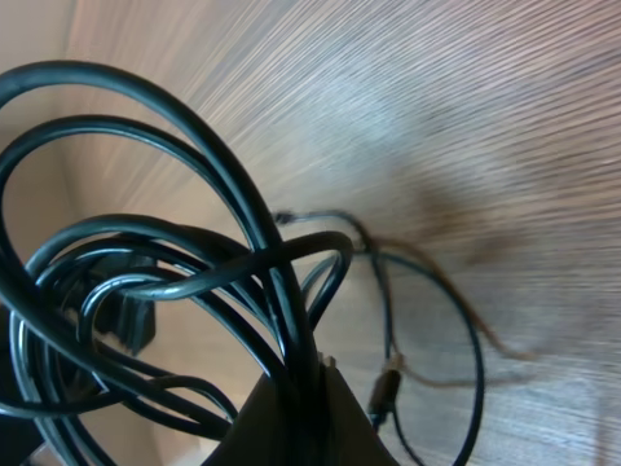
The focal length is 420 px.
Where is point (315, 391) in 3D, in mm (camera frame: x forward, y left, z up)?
(85, -1, -32)

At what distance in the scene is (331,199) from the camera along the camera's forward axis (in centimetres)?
26.4

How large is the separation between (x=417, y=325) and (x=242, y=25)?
0.740ft

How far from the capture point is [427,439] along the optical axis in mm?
256

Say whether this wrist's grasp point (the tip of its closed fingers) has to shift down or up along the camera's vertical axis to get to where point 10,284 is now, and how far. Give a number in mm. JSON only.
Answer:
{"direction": "up", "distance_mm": 23}

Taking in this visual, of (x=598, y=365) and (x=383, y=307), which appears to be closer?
(x=598, y=365)

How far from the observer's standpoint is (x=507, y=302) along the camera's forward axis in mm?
192

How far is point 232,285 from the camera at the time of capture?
0.088m

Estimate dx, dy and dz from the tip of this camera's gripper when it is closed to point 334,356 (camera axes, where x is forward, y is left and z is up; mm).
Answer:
(211, -19, -55)

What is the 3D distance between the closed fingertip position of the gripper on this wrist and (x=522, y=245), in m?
0.128

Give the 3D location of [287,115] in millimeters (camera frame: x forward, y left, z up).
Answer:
(274, 15, 76)

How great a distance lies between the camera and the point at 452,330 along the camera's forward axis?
220 millimetres

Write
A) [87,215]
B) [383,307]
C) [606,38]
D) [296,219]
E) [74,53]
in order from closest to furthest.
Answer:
[606,38]
[383,307]
[296,219]
[74,53]
[87,215]

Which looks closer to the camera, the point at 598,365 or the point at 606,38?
the point at 606,38

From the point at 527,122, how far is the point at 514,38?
0.106ft

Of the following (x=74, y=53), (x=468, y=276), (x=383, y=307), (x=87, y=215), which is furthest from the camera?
(x=87, y=215)

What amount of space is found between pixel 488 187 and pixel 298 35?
0.469 ft

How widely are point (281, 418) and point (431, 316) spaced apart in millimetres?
172

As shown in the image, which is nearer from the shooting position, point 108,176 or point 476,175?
point 476,175

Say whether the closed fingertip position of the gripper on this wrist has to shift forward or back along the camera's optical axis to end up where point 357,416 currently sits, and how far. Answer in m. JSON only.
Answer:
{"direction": "back", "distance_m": 0.026}

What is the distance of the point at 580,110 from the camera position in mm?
150

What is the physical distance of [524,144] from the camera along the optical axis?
0.551 ft

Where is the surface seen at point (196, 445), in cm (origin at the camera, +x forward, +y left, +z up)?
(66.6, 18.3, -34.1)

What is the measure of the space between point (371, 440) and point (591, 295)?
0.473 ft

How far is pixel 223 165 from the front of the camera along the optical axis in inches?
3.31

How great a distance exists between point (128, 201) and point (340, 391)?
574 mm

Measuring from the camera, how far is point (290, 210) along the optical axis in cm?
29.9
